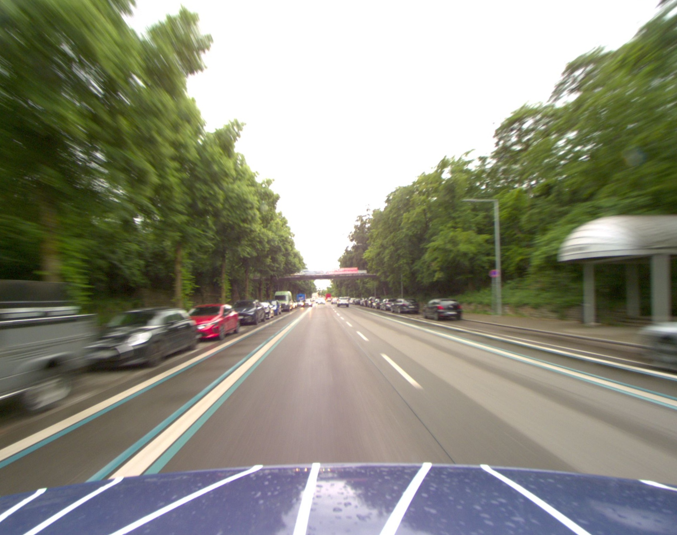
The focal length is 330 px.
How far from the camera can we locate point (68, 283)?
8870 mm

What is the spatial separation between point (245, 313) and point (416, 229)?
22.3 metres

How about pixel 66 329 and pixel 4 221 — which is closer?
pixel 66 329

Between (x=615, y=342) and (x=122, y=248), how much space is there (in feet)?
83.9

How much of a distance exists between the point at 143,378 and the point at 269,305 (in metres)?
18.9

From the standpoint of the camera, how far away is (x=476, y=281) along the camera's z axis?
3598cm

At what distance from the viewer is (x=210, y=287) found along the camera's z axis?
37191 mm

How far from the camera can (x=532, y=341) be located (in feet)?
41.4

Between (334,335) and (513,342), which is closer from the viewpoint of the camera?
(513,342)

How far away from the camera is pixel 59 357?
470cm

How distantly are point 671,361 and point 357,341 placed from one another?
7.86 m

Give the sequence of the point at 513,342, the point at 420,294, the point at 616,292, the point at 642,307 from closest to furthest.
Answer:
the point at 513,342 → the point at 642,307 → the point at 616,292 → the point at 420,294

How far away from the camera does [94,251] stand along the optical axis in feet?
51.9

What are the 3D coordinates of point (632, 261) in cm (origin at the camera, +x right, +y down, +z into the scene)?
(1114, -13, 1342)

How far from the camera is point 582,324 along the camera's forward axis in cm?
1701

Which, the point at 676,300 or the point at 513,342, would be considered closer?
the point at 513,342

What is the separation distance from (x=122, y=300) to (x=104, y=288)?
68.1 inches

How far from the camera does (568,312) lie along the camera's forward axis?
18658 mm

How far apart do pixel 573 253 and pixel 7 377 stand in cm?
1683

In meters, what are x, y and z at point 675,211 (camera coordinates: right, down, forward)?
(18.00, -2.85, 19.36)

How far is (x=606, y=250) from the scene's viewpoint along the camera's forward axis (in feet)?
41.8

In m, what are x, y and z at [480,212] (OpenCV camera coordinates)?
(13.25, -4.97, 32.70)

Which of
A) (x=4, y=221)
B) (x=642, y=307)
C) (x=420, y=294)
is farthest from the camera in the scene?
(x=420, y=294)
